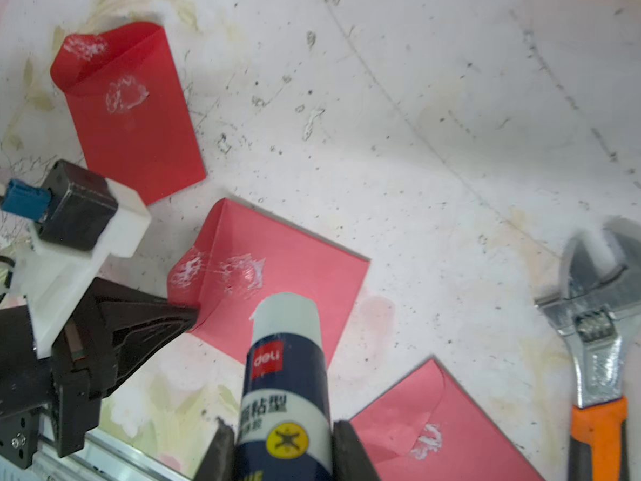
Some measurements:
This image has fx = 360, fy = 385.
How much extra depth does point x=416, y=195 have over point x=72, y=345? Measure in inches.
1.8
How much extra depth does point x=316, y=181 have over point x=582, y=286? Measure in inches.
1.5
How much extra depth does point x=457, y=428 have over point x=619, y=429? Measure in inches.
1.3
Tell me the distance from the viewpoint to point x=259, y=46. Measure in inches.
9.5
I'd like to know the distance between point x=416, y=195 and point x=72, y=345. Measure in inches.
8.5
